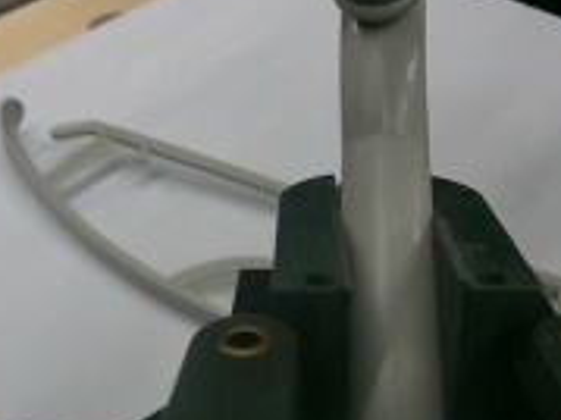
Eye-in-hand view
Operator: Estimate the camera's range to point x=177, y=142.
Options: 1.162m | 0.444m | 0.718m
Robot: 0.444m
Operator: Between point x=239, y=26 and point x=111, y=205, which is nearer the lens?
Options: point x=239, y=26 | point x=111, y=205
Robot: point x=111, y=205
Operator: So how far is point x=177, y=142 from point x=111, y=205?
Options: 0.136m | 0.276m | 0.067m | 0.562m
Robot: 0.067m
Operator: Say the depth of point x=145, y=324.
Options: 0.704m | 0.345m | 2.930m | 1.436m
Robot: 0.345m
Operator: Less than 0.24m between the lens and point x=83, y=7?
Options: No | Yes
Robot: No
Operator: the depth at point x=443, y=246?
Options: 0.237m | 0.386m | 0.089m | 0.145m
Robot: 0.089m
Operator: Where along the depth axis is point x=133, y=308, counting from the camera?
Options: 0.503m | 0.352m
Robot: 0.352m
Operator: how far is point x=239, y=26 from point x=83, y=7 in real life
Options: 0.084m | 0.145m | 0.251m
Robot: 0.145m
